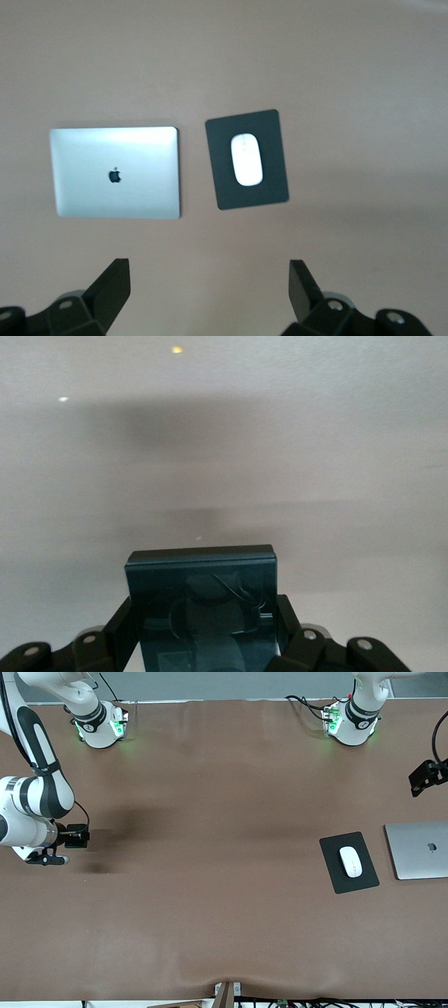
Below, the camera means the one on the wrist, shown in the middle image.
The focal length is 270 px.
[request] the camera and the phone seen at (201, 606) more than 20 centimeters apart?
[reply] nope
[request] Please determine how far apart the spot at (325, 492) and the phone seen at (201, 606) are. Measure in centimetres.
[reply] Roughly 12.6 centimeters in a straight line.
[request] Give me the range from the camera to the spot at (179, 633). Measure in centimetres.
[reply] Roughly 13.5 centimeters.
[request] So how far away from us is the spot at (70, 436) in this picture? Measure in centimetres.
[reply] Roughly 19.1 centimeters from the viewpoint.
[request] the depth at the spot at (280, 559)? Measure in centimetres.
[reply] Around 22.6 centimeters.
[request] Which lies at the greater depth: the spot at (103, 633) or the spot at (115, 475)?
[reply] That's the spot at (115, 475).
